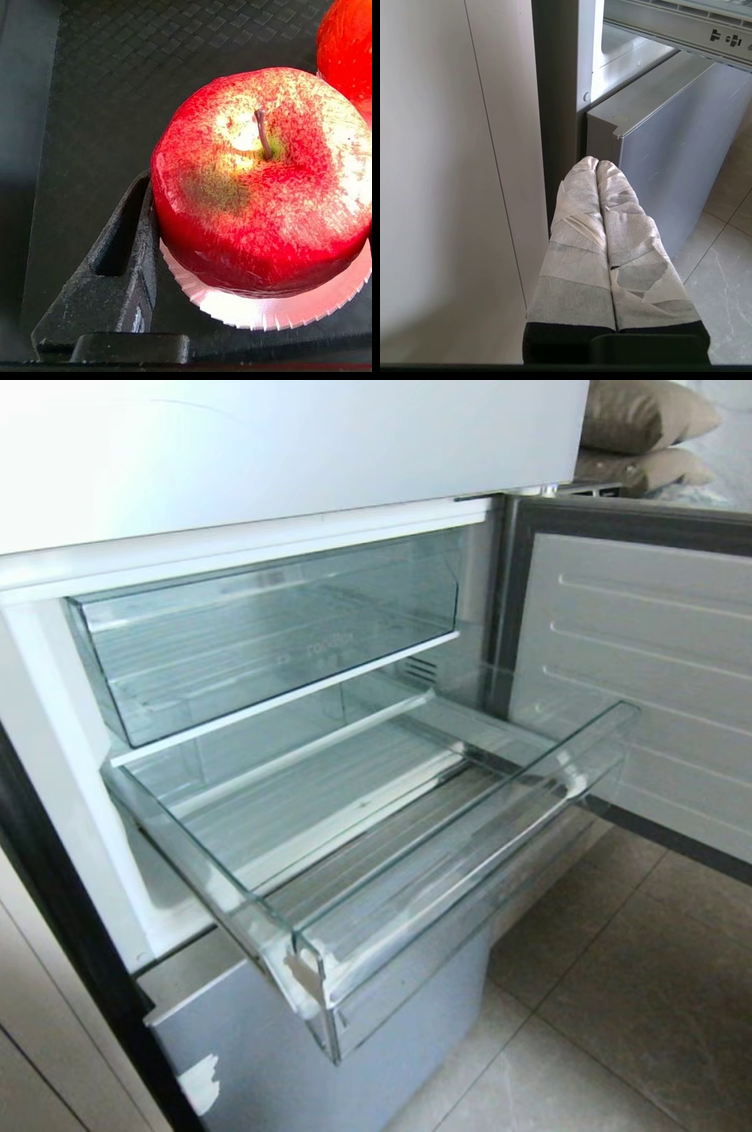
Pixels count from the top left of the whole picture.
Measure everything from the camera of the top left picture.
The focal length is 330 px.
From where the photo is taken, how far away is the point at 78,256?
0.172 m

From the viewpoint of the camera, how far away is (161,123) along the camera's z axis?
0.616 ft

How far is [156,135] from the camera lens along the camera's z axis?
186 millimetres

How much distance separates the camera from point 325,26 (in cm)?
14.5

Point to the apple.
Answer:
[264,181]

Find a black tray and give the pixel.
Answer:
[110,62]

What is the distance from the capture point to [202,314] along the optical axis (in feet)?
0.483

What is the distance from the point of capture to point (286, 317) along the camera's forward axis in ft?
0.389

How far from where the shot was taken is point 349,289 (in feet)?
0.380

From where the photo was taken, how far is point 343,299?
0.380ft
